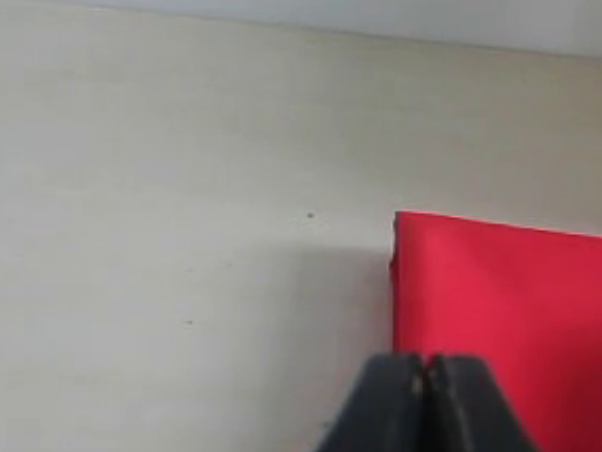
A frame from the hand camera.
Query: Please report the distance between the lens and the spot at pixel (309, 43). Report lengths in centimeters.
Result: 62.2 centimetres
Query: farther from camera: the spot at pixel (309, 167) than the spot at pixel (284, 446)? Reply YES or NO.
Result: YES
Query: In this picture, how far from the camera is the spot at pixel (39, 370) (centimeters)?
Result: 38.5 centimetres
